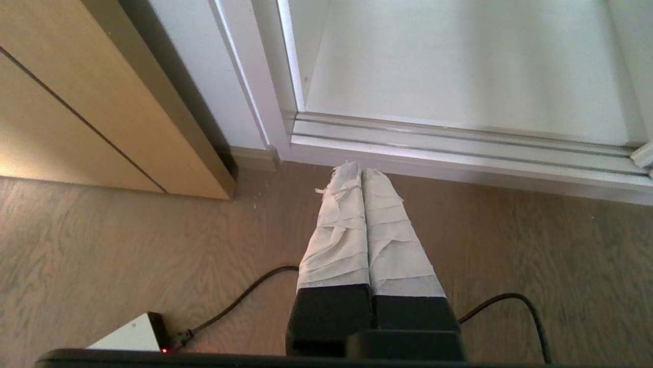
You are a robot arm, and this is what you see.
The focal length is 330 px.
**From the viewpoint of this shot, is the point at (x=180, y=236) under 2 m away?**
yep

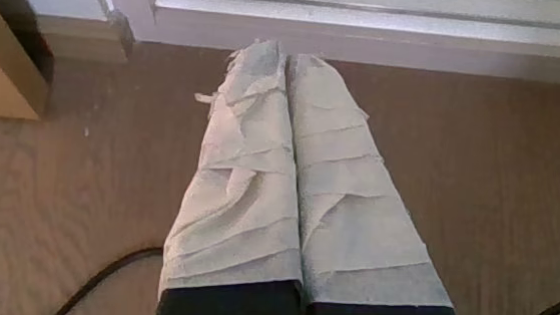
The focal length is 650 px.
**From the viewpoint of this shot, is the point at (x=407, y=98) under 2 m away?**
yep

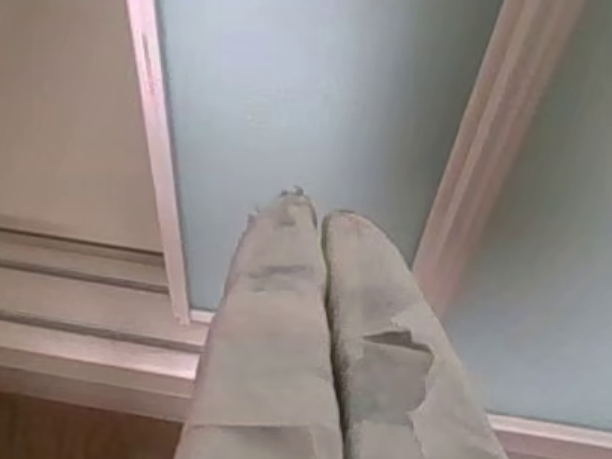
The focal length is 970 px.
**From the viewpoint of this shot, is the point at (x=209, y=197) under 0.7 m away?**
yep

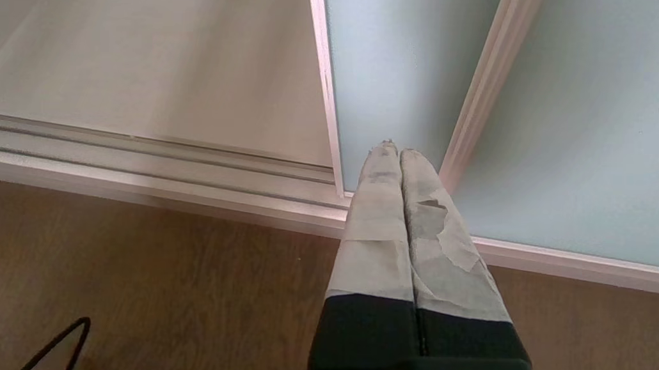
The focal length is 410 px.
**From the viewpoint of this shot, is the wood floor seen at (x=140, y=282) under 2 m away?**
yep

